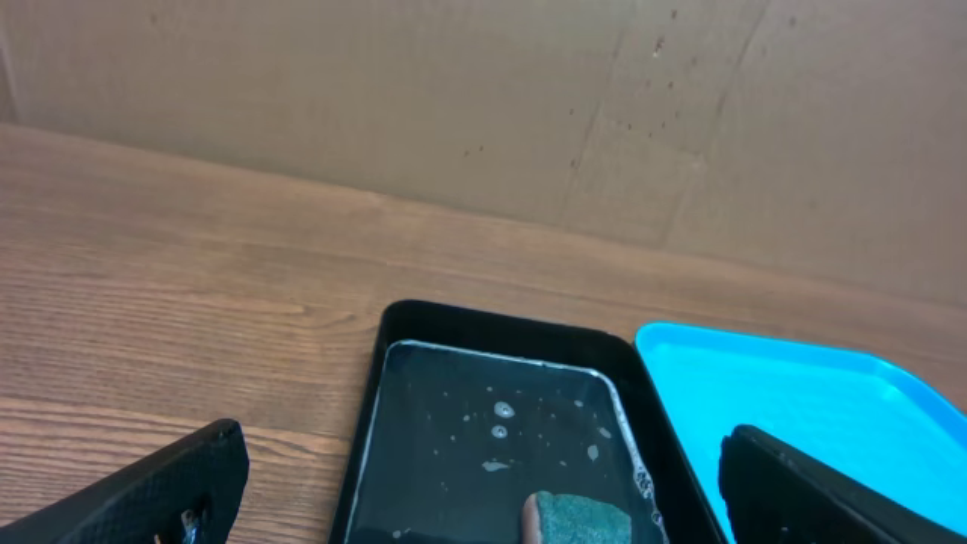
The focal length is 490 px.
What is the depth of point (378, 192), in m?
0.60
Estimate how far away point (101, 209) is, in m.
0.43
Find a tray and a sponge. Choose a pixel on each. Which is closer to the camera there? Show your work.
Tray: at (499, 438), depth ~ 30.3 cm
Sponge: at (582, 519), depth ~ 24.3 cm
Comparison: 24.3 < 30.3
Answer: sponge
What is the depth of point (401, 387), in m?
0.32
